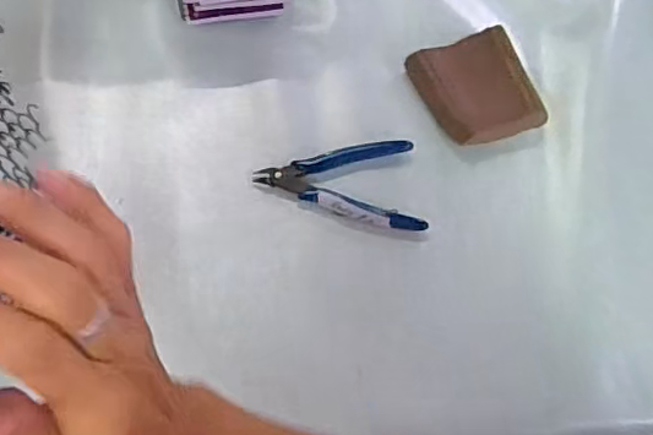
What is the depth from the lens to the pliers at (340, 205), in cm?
50.1
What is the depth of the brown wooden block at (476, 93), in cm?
54.1
